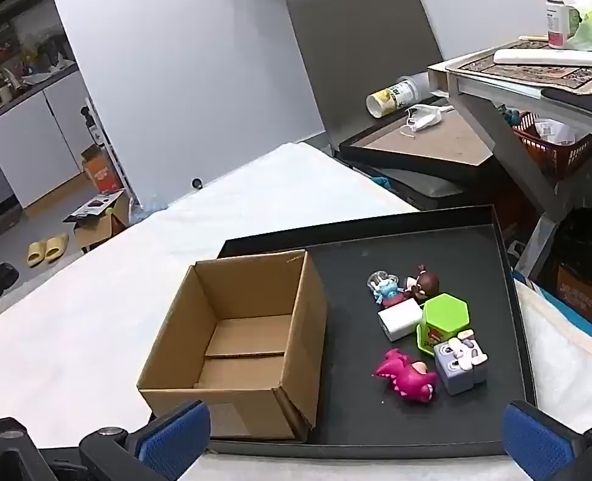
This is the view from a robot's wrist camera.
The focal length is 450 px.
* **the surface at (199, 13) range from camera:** 1675 millimeters
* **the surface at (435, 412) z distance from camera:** 421 millimeters
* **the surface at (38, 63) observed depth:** 2608 millimeters
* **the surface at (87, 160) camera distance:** 2343 millimeters
